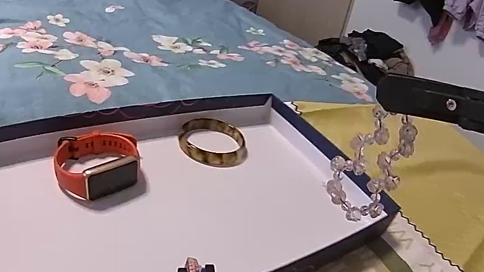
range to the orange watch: 9.6in
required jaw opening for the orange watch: 2.4in
